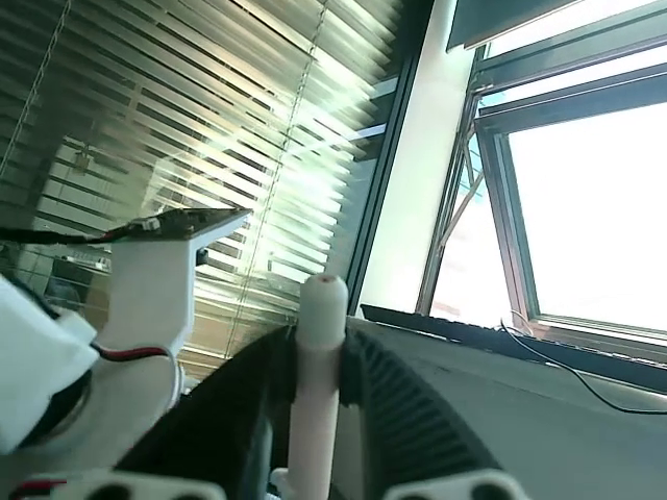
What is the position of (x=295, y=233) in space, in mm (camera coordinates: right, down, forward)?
(-81, -28, 766)

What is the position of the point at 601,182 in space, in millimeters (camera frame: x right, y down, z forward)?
(456, -121, 839)

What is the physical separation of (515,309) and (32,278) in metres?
0.898

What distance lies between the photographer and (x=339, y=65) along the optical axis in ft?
2.585

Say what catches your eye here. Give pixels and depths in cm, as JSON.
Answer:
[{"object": "white pen-like stick", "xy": [318, 355], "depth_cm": 12.2}]

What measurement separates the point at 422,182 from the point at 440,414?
0.800 m

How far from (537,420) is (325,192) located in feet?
1.547

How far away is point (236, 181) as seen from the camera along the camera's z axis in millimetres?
701

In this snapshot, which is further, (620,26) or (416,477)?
(620,26)

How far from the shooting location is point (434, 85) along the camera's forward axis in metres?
0.876

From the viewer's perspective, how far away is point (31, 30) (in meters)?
0.551

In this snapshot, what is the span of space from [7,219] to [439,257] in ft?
2.232

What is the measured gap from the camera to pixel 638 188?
0.795m

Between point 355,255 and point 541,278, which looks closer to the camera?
point 355,255

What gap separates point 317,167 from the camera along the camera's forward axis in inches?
30.78

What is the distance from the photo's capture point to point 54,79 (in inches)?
22.39

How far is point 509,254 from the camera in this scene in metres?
1.005

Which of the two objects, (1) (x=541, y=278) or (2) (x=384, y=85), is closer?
(2) (x=384, y=85)
